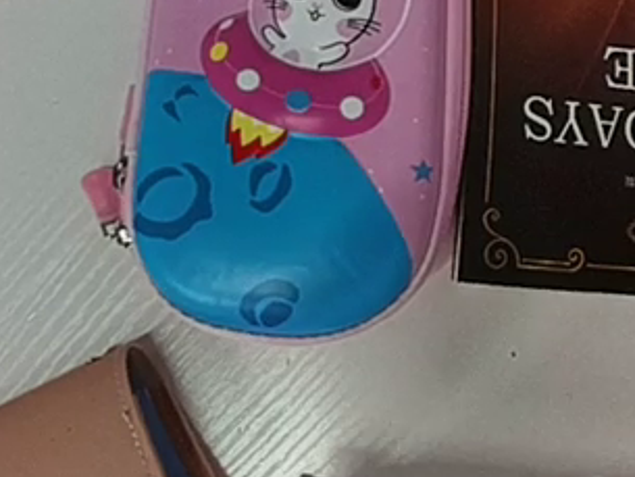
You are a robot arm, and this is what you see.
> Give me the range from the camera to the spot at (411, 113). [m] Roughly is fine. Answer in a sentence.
The spot at (411, 113) lies at roughly 0.19 m from the camera.
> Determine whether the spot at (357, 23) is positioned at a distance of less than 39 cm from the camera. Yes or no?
yes
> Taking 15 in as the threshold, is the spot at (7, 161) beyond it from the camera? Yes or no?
no
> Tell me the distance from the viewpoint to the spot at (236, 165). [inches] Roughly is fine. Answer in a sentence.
The estimated depth of the spot at (236, 165) from the camera is 8 in.
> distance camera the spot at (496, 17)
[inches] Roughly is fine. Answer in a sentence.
The depth of the spot at (496, 17) is 8 in.
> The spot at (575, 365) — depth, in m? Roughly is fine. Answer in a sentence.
In this image, the depth of the spot at (575, 365) is roughly 0.21 m.
